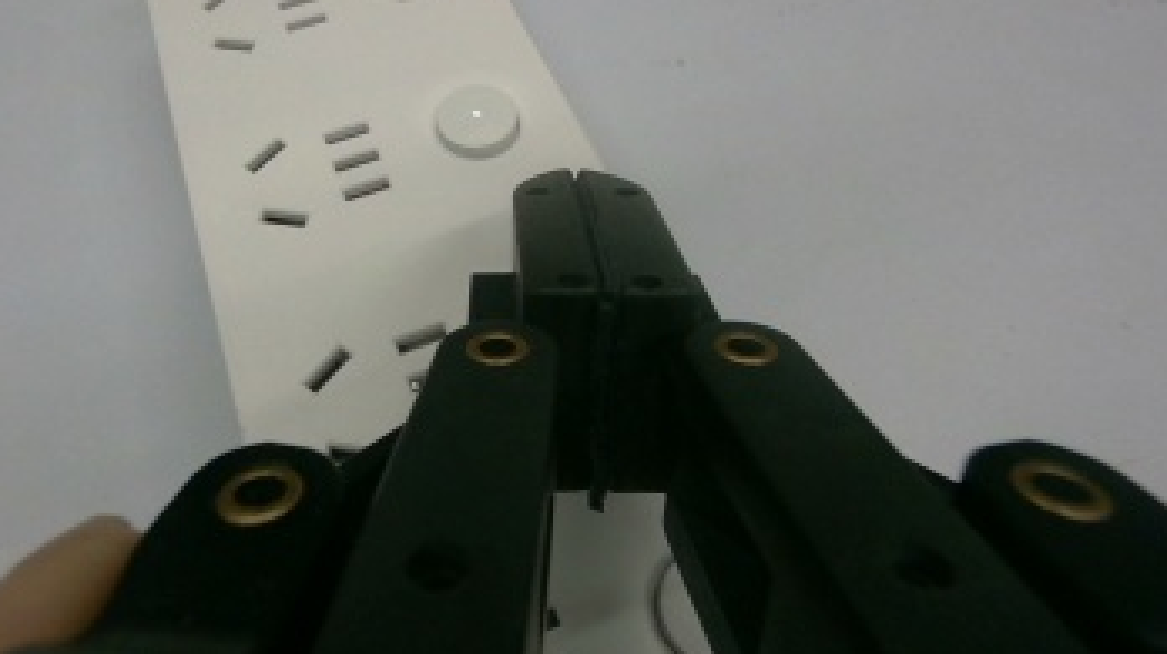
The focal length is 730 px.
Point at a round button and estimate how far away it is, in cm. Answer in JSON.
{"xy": [477, 115], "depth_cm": 13.3}
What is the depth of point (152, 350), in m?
0.144
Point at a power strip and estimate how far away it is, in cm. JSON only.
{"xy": [373, 112], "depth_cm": 13.6}
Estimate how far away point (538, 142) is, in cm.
13.2
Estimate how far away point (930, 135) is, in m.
0.169
